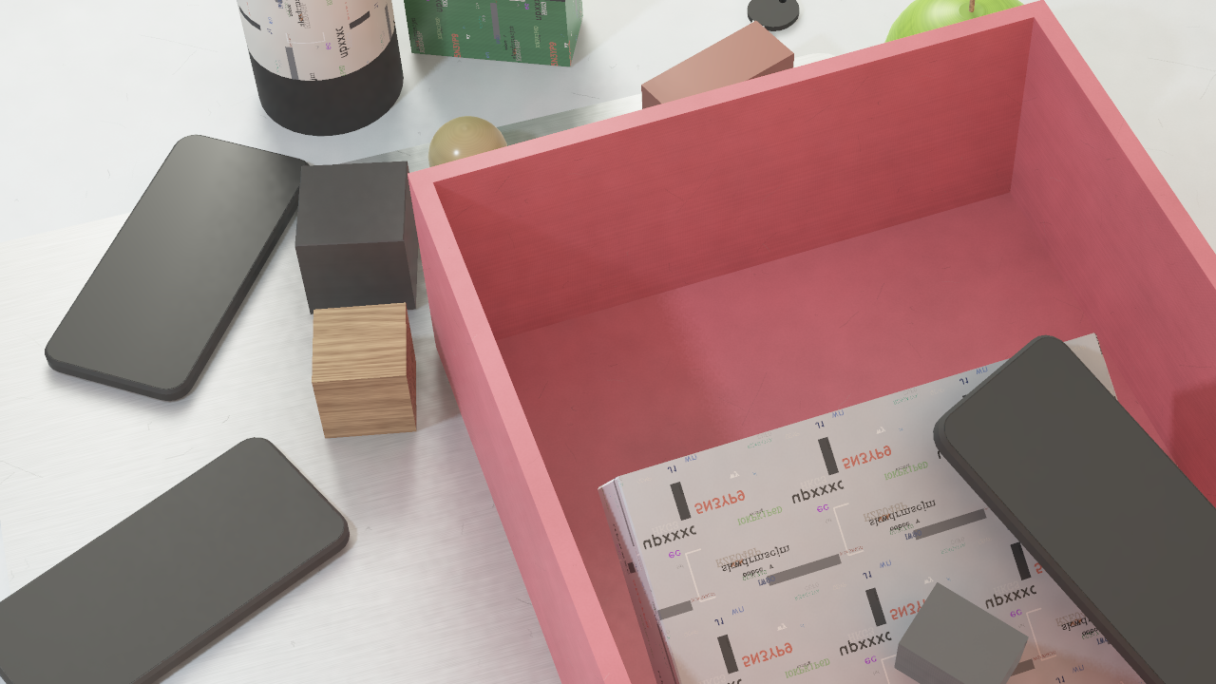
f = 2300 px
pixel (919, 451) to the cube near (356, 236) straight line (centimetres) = 30.7
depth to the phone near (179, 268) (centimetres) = 111.2
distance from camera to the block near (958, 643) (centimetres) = 83.9
